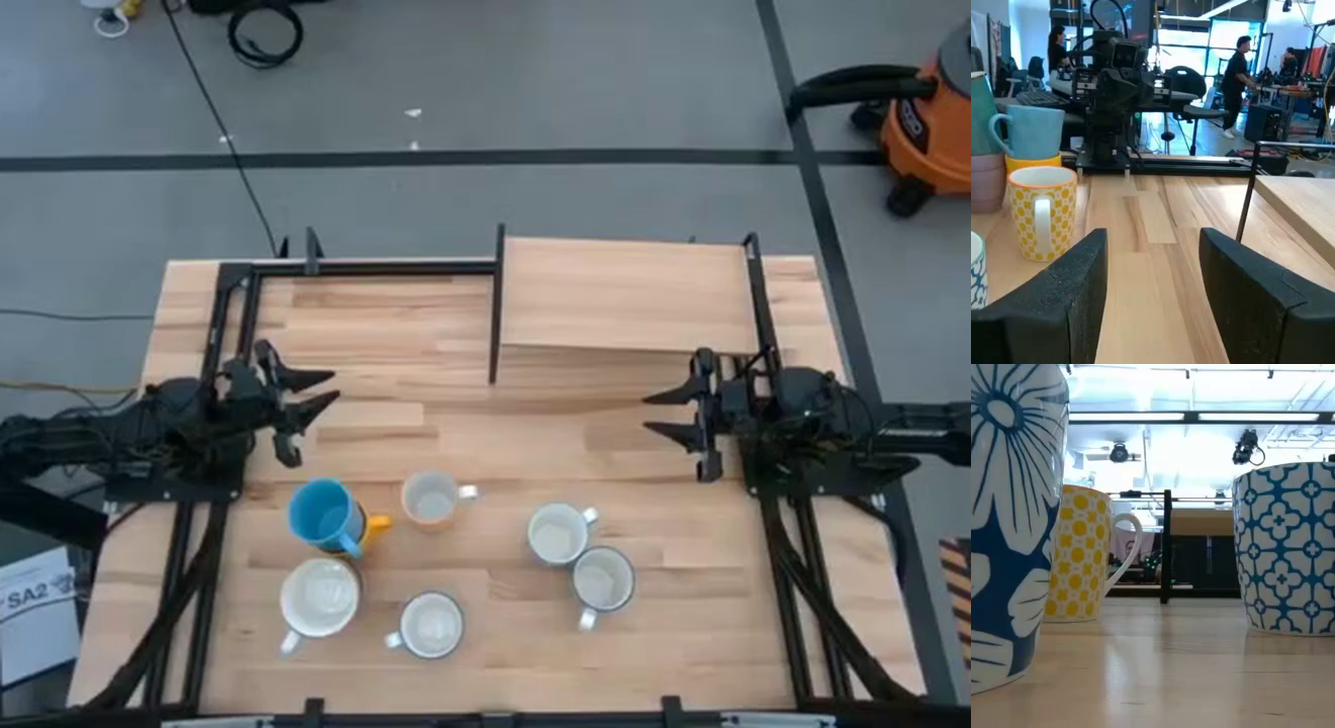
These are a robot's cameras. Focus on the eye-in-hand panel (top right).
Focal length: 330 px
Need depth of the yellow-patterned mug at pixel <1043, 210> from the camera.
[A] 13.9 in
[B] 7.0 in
[A] 13.9 in
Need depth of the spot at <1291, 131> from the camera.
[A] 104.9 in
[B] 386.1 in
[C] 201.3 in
[C] 201.3 in
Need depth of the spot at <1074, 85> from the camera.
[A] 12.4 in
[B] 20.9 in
[B] 20.9 in
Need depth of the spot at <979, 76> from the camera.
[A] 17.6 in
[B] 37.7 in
[A] 17.6 in
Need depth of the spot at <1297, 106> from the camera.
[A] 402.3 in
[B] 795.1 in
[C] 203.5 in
[C] 203.5 in
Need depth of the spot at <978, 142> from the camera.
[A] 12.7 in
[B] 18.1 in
[B] 18.1 in
